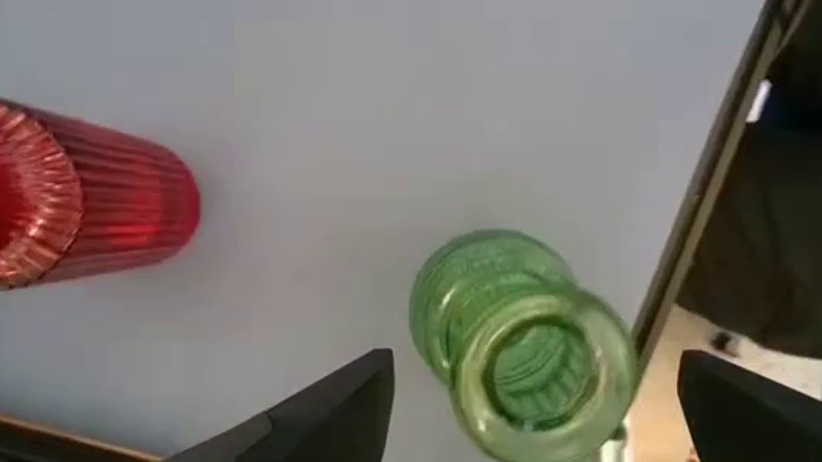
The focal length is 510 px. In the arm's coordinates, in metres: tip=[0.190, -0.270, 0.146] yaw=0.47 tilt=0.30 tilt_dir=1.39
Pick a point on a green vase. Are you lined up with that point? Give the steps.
Green vase: at (521, 366)
Where the gripper would land: (510, 344)
Gap right in the picture ≈ 0.004 m
Gap up in the picture ≈ -0.006 m
Picture right, in the arm's axes = (cos(yaw), sin(yaw)) = (cos(0.47), sin(0.47)) = (0.892, 0.453)
Picture up, in the arm's axes = (-sin(yaw), cos(yaw)) = (-0.453, 0.892)
Move = gap right · picture right + gap up · picture up = 0.004 · (0.892, 0.453) + (-0.006) · (-0.453, 0.892) = (0.006, -0.004) m
New position = tip + move = (0.190, -0.270) + (0.006, -0.004) = (0.196, -0.274) m
Length of the move = √(0.006² + (-0.004)²) = 0.007 m
Lined up (within 0.02 m)? 0.007 < 0.02, so yes
